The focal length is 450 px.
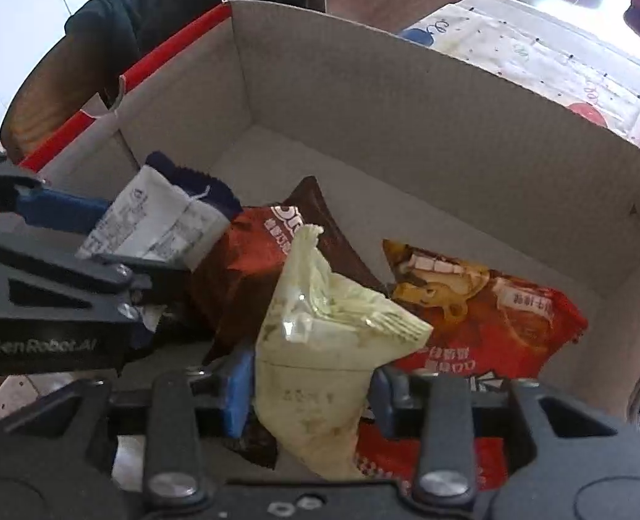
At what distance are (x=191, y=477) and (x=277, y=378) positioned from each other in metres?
0.072

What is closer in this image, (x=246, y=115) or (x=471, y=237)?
(x=471, y=237)

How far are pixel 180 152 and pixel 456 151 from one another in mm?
170

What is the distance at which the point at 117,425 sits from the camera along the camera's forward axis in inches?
3.19

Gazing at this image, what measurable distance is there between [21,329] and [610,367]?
206 mm

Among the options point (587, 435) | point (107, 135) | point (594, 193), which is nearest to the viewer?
point (587, 435)

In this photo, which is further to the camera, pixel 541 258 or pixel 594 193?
pixel 541 258

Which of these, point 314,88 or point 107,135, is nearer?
point 107,135

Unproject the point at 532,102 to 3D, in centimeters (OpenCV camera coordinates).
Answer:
(9.7, -7.1, 18.6)

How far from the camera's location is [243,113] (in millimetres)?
315

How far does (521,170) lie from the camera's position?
215mm

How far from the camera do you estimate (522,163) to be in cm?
21.2

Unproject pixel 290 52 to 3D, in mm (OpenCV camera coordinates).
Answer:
(-18, -124, 256)

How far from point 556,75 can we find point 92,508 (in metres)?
0.431

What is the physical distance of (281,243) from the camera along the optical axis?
22.0cm

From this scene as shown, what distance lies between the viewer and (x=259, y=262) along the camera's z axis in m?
0.214

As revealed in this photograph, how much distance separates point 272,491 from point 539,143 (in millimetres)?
199

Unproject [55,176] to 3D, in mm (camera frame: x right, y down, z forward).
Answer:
(-135, -42, 205)

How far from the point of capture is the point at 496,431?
87 mm

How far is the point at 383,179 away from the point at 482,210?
68 mm

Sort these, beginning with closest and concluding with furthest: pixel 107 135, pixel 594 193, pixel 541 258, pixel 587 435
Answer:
1. pixel 587 435
2. pixel 594 193
3. pixel 107 135
4. pixel 541 258

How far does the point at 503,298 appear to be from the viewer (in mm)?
168

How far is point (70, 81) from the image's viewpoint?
41.6cm
